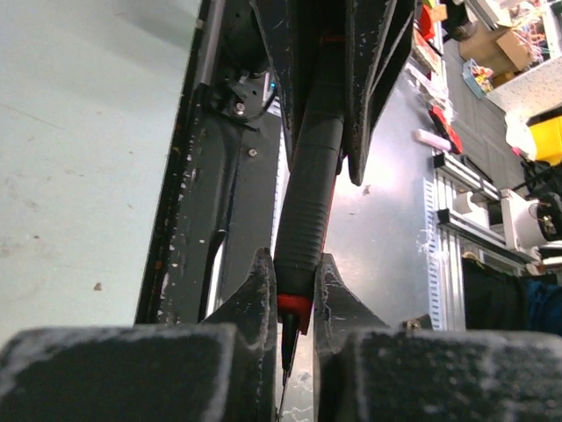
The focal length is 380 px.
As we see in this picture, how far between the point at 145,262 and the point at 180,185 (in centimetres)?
8.8

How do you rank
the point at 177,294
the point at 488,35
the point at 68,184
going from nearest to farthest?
the point at 68,184, the point at 177,294, the point at 488,35

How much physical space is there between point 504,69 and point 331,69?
3934 millimetres

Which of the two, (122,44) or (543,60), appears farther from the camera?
(543,60)

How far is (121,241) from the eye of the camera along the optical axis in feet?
1.171

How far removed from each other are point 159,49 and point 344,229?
0.332 meters

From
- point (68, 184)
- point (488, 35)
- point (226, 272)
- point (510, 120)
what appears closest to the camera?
point (68, 184)

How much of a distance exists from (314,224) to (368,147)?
0.203ft

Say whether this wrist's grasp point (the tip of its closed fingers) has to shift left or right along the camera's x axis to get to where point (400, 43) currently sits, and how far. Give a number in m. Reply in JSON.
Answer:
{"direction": "right", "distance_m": 0.050}

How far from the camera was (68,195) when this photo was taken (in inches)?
13.29

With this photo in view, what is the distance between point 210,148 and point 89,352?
16.31 inches

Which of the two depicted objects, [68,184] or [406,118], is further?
[406,118]

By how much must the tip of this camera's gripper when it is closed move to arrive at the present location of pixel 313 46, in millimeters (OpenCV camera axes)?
(7, -89, 12)

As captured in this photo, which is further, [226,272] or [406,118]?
[406,118]

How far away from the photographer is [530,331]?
0.838 metres

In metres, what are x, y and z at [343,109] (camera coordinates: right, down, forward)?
(0.025, -0.041, 0.150)

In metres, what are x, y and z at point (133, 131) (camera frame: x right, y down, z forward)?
(-0.148, -0.080, 0.387)

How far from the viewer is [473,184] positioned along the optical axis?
2.743ft

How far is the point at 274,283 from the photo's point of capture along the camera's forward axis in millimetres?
118

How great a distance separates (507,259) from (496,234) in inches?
5.60

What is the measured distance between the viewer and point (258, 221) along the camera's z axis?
1.480 ft

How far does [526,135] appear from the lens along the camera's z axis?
12.059ft

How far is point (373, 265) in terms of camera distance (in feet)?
1.883

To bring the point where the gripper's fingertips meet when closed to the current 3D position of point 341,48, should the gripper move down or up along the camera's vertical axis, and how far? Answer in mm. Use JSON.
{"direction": "up", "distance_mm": 88}

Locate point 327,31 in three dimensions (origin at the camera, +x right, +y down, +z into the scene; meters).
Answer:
(0.021, -0.082, 0.170)

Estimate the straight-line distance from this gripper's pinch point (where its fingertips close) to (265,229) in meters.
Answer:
0.307

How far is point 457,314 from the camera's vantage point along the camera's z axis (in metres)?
0.702
